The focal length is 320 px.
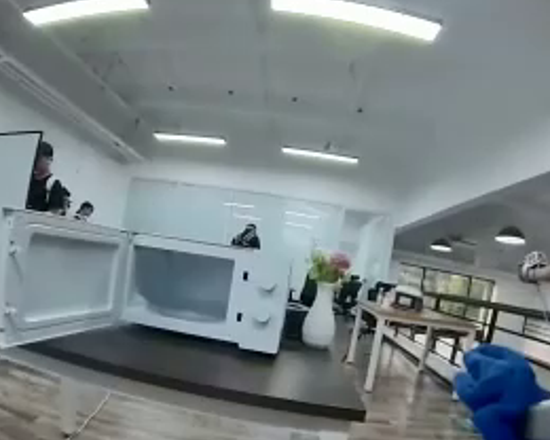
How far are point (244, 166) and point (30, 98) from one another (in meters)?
3.384

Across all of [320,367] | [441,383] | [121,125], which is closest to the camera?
[320,367]

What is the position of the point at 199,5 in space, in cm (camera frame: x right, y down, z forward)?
(-79.7, -233.0, 323.6)

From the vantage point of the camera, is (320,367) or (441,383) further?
(441,383)

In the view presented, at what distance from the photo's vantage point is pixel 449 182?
13.735 ft

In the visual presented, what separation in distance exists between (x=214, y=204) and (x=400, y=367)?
12.882 feet

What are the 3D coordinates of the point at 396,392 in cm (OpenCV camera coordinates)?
(119.4, 164.2, 266.2)

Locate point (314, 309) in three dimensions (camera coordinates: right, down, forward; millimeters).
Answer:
(122, 278, 960)

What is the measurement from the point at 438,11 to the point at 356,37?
0.986m

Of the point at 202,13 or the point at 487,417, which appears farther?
the point at 202,13

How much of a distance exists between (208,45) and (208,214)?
2675 mm

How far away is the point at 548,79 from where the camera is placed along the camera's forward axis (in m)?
2.306

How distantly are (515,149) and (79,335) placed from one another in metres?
3.766

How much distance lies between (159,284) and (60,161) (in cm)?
455.5

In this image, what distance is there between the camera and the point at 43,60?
11.133 ft

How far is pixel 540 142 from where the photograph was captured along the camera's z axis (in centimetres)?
245.9

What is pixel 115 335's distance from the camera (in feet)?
2.232

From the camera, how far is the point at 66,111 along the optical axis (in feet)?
13.433

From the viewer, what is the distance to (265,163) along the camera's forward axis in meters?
5.632

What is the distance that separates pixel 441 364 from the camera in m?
3.347

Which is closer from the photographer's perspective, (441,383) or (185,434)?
(185,434)

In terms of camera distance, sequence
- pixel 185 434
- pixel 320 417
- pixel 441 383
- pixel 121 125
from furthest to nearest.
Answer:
1. pixel 121 125
2. pixel 441 383
3. pixel 185 434
4. pixel 320 417

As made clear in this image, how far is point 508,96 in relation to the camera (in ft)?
9.635
